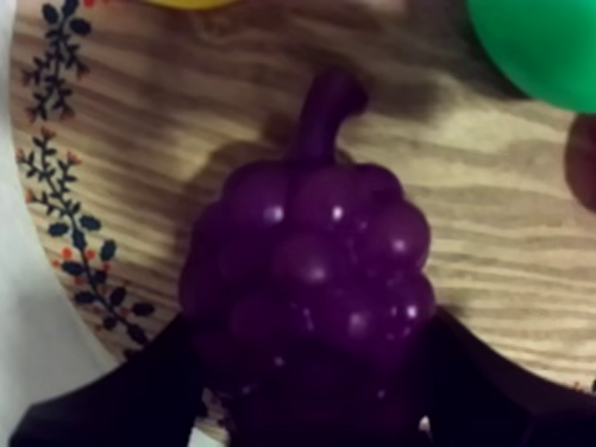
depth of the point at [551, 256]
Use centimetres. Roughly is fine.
16 cm
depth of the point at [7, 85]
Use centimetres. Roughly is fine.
14 cm
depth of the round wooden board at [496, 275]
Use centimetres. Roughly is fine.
16 cm
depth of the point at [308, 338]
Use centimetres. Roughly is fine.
10 cm
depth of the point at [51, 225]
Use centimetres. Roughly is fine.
14 cm
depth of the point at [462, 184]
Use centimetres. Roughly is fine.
15 cm
